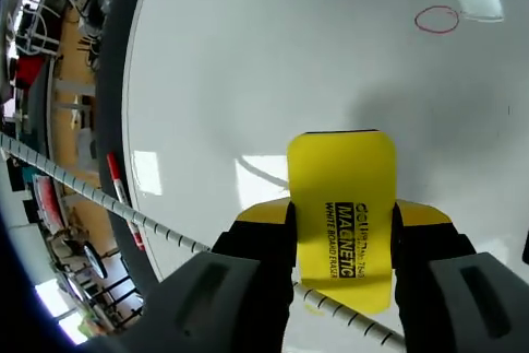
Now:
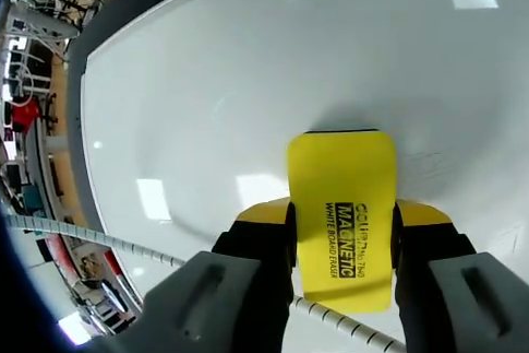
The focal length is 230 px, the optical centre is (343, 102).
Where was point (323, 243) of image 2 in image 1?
moved
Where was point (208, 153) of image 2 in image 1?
[285, 7]
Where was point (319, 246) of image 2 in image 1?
moved
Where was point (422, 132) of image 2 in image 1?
[431, 4]
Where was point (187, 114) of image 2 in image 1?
out of view
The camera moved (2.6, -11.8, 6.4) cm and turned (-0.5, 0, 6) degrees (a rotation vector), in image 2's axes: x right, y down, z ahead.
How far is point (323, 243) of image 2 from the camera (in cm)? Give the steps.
Same point in image 1: it moved, so can't triangulate
Depth by eye ≈ 8.8 cm
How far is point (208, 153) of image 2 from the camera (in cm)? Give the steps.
Same point in image 1: (285, 7)
Lens distortion: too large to triangulate
Depth by eye ≈ 13.2 cm
